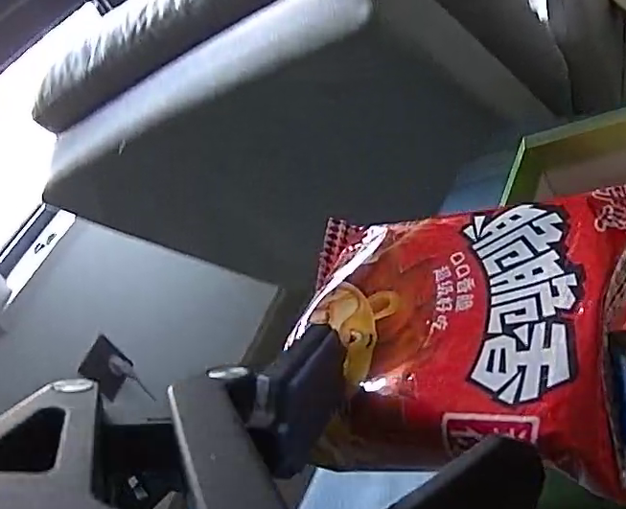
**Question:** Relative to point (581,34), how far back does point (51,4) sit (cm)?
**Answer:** ~53.0 cm

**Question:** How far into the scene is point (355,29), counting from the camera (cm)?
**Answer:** ~50.7 cm

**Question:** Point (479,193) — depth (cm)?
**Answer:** ~49.4 cm

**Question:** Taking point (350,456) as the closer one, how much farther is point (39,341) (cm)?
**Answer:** ~94.3 cm

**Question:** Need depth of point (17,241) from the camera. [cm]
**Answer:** ~117.1 cm

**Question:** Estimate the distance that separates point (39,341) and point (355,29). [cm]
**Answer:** ~79.9 cm

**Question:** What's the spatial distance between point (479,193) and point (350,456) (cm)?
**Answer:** ~38.7 cm

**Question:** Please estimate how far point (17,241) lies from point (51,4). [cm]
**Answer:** ~46.8 cm

